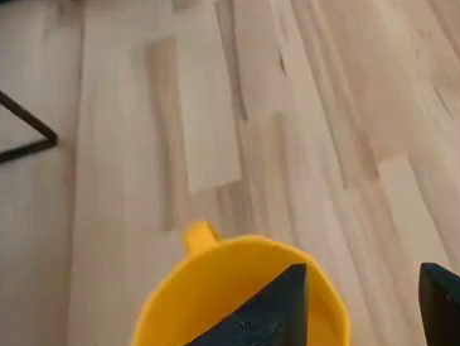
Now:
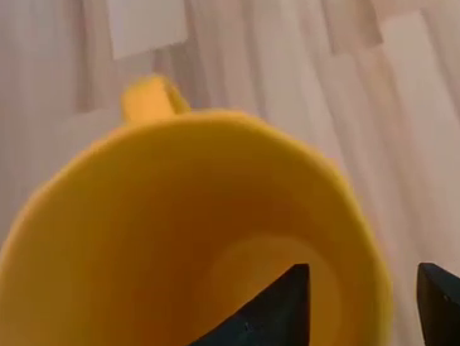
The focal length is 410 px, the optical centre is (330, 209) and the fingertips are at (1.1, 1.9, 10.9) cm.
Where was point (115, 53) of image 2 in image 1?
[190, 189]
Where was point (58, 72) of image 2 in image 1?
[150, 203]
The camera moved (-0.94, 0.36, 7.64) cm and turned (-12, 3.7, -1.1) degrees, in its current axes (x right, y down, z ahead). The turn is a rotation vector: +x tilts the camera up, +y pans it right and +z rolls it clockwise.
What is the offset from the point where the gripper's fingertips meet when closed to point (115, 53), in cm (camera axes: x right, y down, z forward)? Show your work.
In image 1: (190, 189)
Lens distortion: small
Without the rotation = (190, 189) rotated by (12, -3.7, 1.1) degrees = (156, 96)
Disparity in y = 96 - 53 = 43 px
Pixels from centre = 96 - 209 = -113 px
Depth = (focal length * move down - pixels from centre * move ahead) / disparity = (410 * 0.36 - (-113) * 7.64) / 43 = (147.6 - (-863.32)) / 43 = 1010.92 / 43 = 23.5 cm
Right of the camera = (x - centre x) * depth / focal length = (115 - 330) * 23.5 / 410 = -12.3 cm
Down from the camera = (y - centre y) * depth / focal length = (53 - 209) * 23.5 / 410 = -8.9 cm
From the fingertips = (right, down, depth) - fingertips = (-12.3, -8.9, 23.5) - (1.1, 1.9, 10.9) = (-13.4, -10.8, 12.6) cm
Would the fingertips close on that exact spot? no
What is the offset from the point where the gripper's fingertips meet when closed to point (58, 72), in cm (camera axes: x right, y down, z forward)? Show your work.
In image 1: (150, 203)
Lens distortion: small
Without the rotation = (150, 203) rotated by (12, -3.7, 1.1) degrees = (113, 110)
Disparity in x = 113 - 58 = 55 px
Pixels from centre = 113 - 330 = -217 px
Depth = (focal length * move right - pixels from centre * move ahead) / disparity = (410 * (-0.94) - (-217) * 7.64) / 55 = (-385.4 - (-1657.88)) / 55 = 1272.48 / 55 = 23.1 cm
Right of the camera ~ -15.5 cm
Down from the camera ~ -7.8 cm
From the fingertips = (right, down, depth) - fingertips = (-15.5, -7.8, 23.1) - (1.1, 1.9, 10.9) = (-16.6, -9.7, 12.2) cm
Would the fingertips close on that exact spot? no
